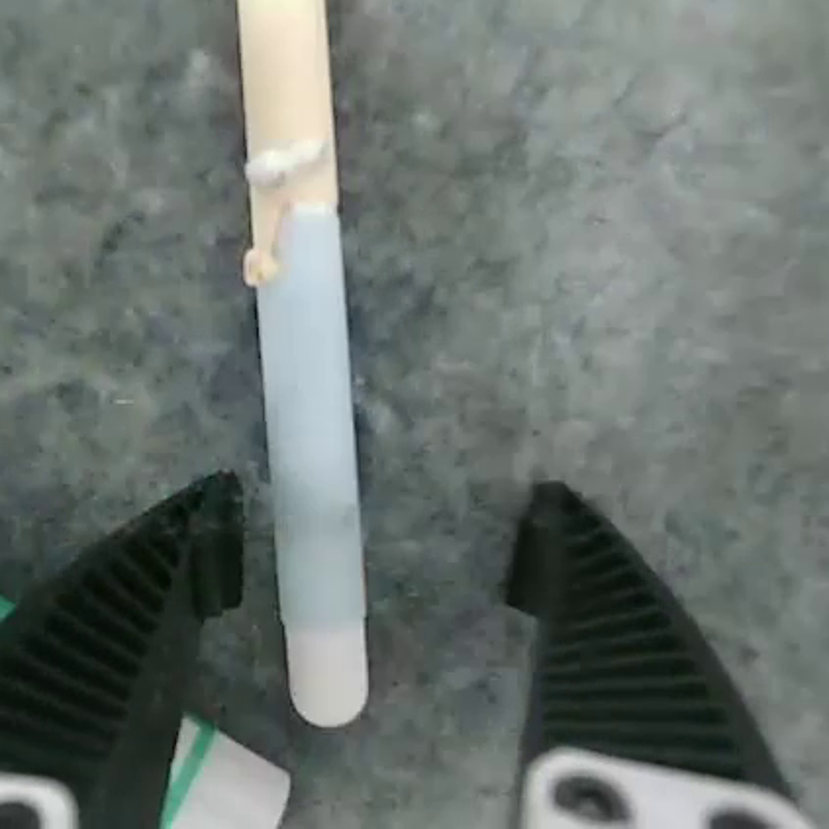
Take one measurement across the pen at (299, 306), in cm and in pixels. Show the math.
True size ≈ 1.3 cm
Opposite edges: (257, 309), (345, 303)
Size in pixels = √((345 − 257)² + (309 − 303)²) = 88 px
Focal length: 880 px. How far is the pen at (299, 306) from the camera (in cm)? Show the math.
Distance = focal length × true size / size in pixels = 880 × 1.3 / 88 = 13.0 cm
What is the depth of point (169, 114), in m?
0.139
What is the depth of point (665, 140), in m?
0.134
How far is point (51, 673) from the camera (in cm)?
9.0
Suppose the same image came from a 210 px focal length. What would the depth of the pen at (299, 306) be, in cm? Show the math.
Distance = focal length × true size / size in pixels = 210 × 1.3 / 88 = 3.1 cm
